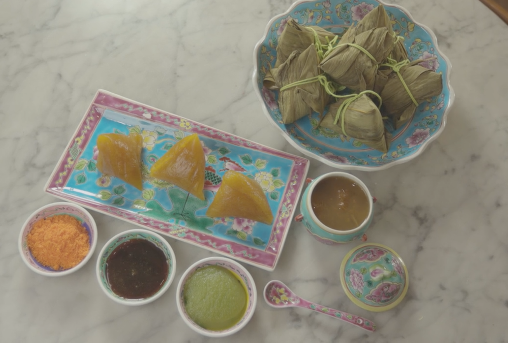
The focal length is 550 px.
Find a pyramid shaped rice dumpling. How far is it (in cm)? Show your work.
Location: (183, 166)
Endpoints: (180, 140), (187, 191)
Size in pixels = √((187 − 180)² + (191 − 140)²) = 51 px
Physical size ≈ 5.8 cm
Depth = focal length × physical size / size in pixels = 550 × 5.8 / 51 = 62.5 cm
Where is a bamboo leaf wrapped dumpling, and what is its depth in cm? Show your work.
Location: (300, 92)
Endpoints: (296, 120), (299, 52)
Size in pixels = √((299 − 296)² + (120 − 52)²) = 68 px
Physical size ≈ 7.5 cm
Depth = focal length × physical size / size in pixels = 550 × 7.5 / 68 = 60.7 cm
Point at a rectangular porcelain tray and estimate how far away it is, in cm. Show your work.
Location: (170, 197)
Endpoints: (68, 147), (292, 216)
Size in pixels = √((292 − 68)² + (216 − 147)²) = 234 px
Physical size ≈ 27.1 cm
Depth = focal length × physical size / size in pixels = 550 × 27.1 / 234 = 63.7 cm
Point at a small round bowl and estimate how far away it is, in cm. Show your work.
Location: (233, 269)
Endpoints: (183, 319), (249, 273)
Size in pixels = √((249 − 183)² + (319 − 273)²) = 80 px
Physical size ≈ 8.6 cm
Depth = focal length × physical size / size in pixels = 550 × 8.6 / 80 = 59.1 cm
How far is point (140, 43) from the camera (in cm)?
70.0
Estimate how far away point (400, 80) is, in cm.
59.4
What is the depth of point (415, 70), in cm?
59.1
